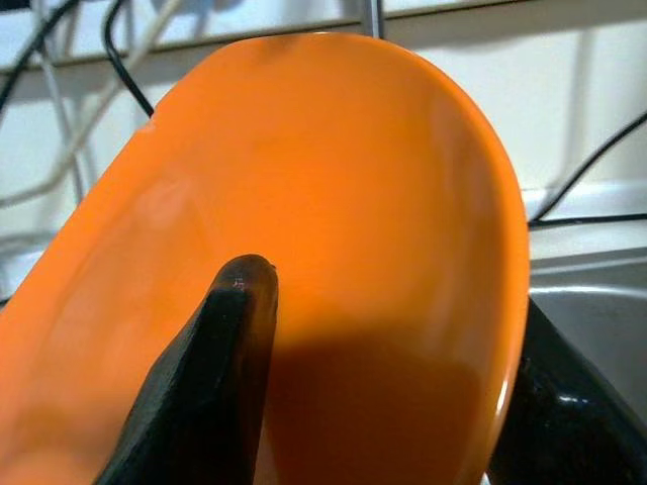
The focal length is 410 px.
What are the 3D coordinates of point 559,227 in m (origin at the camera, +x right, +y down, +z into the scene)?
(0.227, -0.010, 0.383)

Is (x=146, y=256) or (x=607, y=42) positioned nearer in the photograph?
(x=146, y=256)

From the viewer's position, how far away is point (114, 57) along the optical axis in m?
0.234

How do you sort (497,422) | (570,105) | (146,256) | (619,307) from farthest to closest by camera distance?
(570,105), (619,307), (146,256), (497,422)

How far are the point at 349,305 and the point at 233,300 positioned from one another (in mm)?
31

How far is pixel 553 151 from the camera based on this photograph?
0.372 metres

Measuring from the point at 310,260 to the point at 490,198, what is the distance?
5.4 centimetres

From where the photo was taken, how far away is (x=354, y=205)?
10.8 centimetres

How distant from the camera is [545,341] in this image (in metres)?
0.063

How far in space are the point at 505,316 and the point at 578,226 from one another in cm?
38.7

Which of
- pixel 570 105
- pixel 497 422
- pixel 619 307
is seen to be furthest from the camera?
pixel 570 105

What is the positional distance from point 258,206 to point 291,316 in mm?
42

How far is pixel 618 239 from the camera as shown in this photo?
354 mm

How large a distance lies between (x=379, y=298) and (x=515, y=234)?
3.5 cm

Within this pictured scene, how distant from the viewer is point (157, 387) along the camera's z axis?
63 millimetres

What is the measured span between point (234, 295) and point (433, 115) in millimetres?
58

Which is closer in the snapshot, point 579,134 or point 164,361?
point 164,361

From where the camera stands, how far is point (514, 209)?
0.065 meters

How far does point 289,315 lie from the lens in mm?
104

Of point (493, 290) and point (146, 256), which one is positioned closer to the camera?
point (493, 290)

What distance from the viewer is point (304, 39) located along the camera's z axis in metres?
0.139

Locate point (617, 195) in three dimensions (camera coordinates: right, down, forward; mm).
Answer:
(278, -41, 377)

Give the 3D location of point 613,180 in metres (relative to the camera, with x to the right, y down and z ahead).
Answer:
(0.273, -0.055, 0.375)
